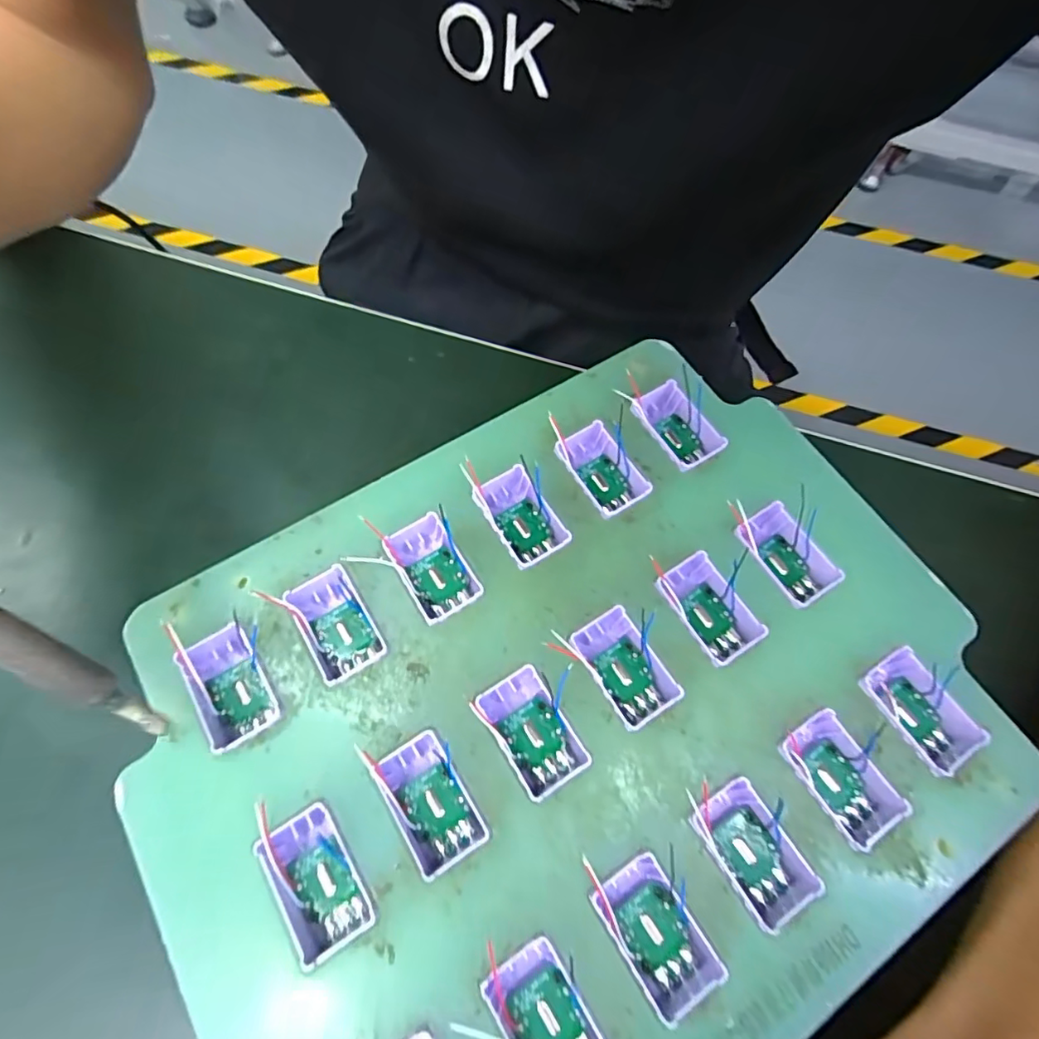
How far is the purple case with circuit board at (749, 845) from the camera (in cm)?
14.6
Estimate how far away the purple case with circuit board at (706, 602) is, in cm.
17.0
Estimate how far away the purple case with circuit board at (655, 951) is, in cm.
13.8
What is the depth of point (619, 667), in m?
0.157
